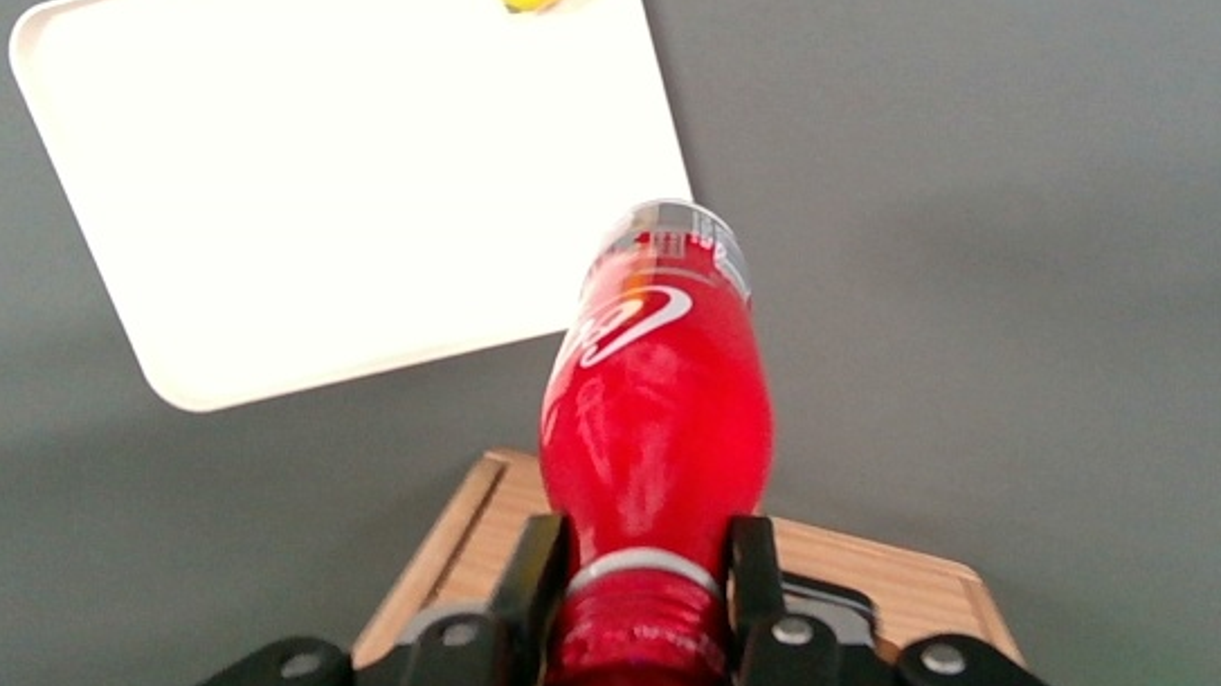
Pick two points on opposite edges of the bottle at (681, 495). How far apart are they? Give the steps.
Real span ~ 3.9 cm
Endpoints: (549, 495), (761, 495)
Apparent span = 761 - 549 = 212 px
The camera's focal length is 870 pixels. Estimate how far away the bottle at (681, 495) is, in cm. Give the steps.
Distance = focal length * real span / apparent span = 870 * 3.9 / 212 = 16.0 cm
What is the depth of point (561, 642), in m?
0.122
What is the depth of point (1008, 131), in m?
0.516
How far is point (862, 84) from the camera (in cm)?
51.3
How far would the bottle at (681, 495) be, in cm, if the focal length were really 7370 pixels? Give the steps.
Distance = focal length * real span / apparent span = 7370 * 3.9 / 212 = 135.6 cm
